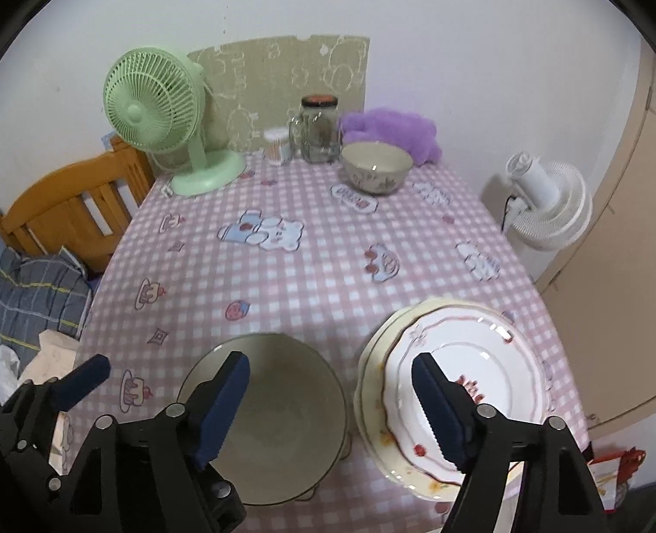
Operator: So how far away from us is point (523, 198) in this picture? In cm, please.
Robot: 57.0 cm
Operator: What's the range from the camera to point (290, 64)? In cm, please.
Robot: 45.2 cm
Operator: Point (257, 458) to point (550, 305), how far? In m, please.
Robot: 1.469 m
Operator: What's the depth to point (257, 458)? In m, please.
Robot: 0.151 m
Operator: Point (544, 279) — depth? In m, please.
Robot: 1.055 m
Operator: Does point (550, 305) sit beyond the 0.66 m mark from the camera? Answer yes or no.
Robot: yes
